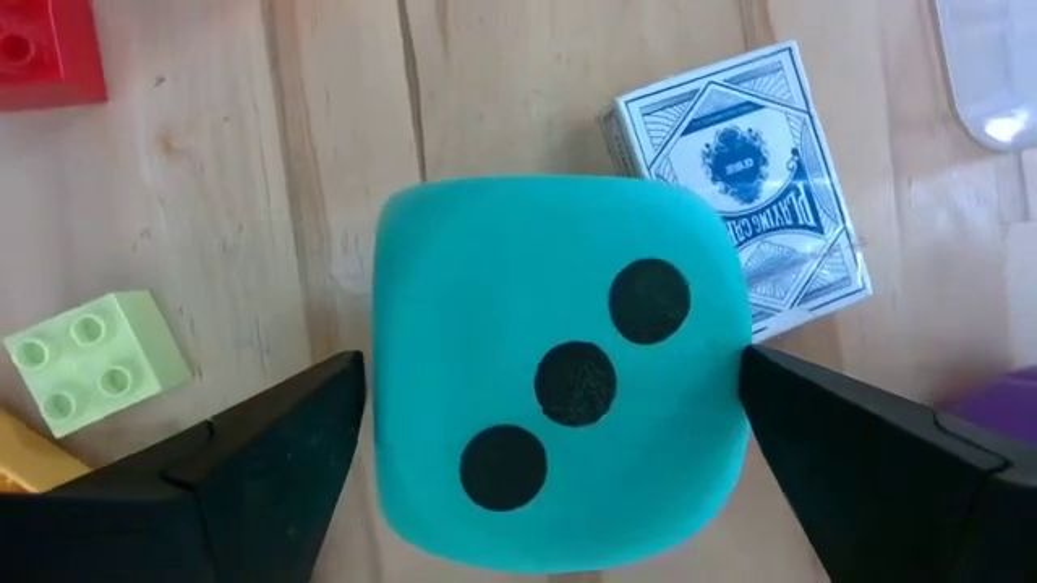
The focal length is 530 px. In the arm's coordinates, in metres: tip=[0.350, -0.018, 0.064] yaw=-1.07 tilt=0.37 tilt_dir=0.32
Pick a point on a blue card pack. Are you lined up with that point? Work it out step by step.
Blue card pack: pixel (746, 170)
Spot straight below the gripper: (566, 378)
Offset right in the image ~ 0.071 m
Offset up in the image ~ 0.059 m
Image right, in the arm's axes = (cos(yaw), sin(yaw)) = (cos(-1.07), sin(-1.07)) = (0.480, -0.877)
Image up, in the arm's axes = (-sin(yaw), cos(yaw)) = (0.877, 0.480)
Move = offset right * image right + offset up * image up = 0.071 * (0.480, -0.877) + 0.059 * (0.877, 0.480) = (0.086, -0.034) m
Target = tip + move = (0.350, -0.018) + (0.086, -0.034) = (0.436, -0.052) m
Length of the move = sqrt(0.086**2 + (-0.034)**2) = 0.092 m
Lined up (within 0.02 m)? 0.092 >= 0.02, so no
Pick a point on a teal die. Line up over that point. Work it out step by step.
Teal die: pixel (558, 373)
Spot straight below the gripper: (566, 378)
Offset right in the image ~ -0.002 m
Offset up in the image ~ 0.002 m
Image right, in the arm's axes = (cos(yaw), sin(yaw)) = (cos(-1.07), sin(-1.07)) = (0.480, -0.877)
Image up, in the arm's axes = (-sin(yaw), cos(yaw)) = (0.877, 0.480)
Move = offset right * image right + offset up * image up = -0.002 * (0.480, -0.877) + 0.002 * (0.877, 0.480) = (0.001, 0.003) m
Target = tip + move = (0.350, -0.018) + (0.001, 0.003) = (0.351, -0.015) m
Length of the move = sqrt(0.001**2 + 0.003**2) = 0.003 m
Lined up already (within 0.02 m)? 0.003 < 0.02, so yes
